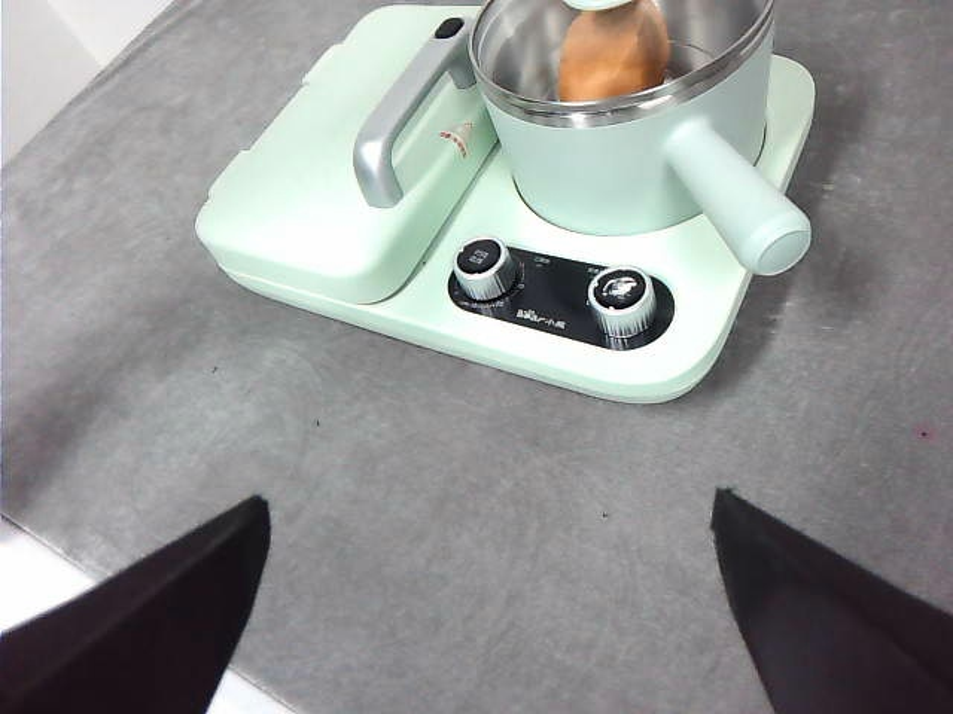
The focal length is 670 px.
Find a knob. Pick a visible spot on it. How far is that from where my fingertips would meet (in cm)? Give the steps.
Where the fingertips would meet: at (494, 516), depth ≈ 12.3 cm
Knob: at (620, 290), depth ≈ 34.7 cm
Ahead = object depth - fingertip depth = 34.7 - 12.3 = 22.4 cm
Right of the fingertips ≈ 6.7 cm
Down from the fingertips ≈ -6.3 cm
Total distance = √(ahead² + right² + down²) = √(22.4² + 6.7² + (-6.3)²) = 24.2 cm
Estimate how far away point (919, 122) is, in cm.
43.9
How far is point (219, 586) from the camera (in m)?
0.103
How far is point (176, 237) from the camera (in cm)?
60.5
